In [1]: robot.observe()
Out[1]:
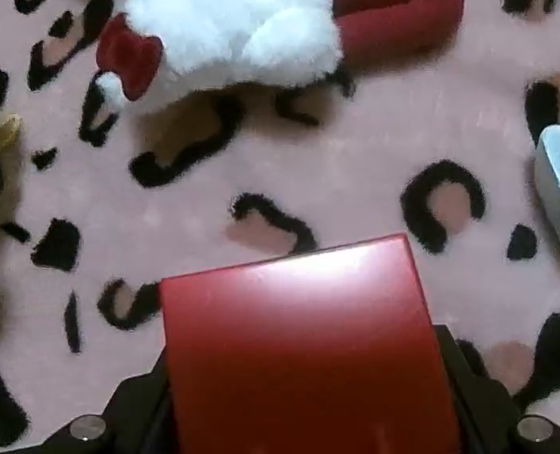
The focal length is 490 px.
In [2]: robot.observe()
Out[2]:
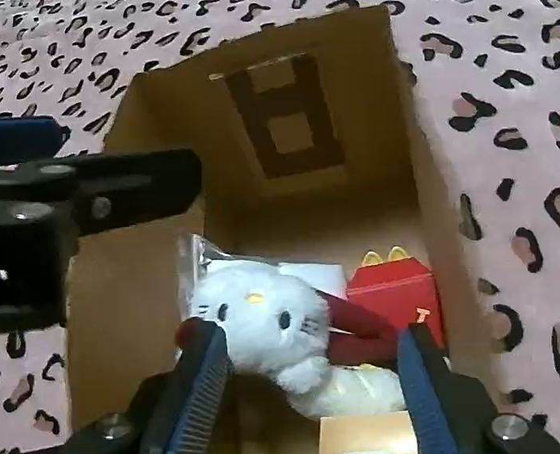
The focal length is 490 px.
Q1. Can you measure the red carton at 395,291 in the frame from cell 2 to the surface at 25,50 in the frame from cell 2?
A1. 720 millimeters

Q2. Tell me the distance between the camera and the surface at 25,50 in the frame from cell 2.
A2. 691 millimeters

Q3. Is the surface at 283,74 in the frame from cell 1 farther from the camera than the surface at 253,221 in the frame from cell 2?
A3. no

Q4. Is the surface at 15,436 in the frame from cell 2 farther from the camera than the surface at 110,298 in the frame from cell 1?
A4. yes

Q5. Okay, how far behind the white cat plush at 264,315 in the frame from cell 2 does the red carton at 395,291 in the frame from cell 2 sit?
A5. 54 millimeters

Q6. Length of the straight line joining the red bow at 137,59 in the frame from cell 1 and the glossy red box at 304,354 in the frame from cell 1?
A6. 94 millimeters

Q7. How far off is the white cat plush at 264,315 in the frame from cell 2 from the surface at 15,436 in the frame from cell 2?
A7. 292 millimeters

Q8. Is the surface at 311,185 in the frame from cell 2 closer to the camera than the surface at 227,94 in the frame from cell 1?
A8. no

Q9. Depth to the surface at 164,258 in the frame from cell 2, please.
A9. 265 millimeters

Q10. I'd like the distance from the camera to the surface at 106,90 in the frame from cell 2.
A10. 538 millimeters

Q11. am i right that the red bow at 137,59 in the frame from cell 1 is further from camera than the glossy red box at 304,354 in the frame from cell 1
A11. yes

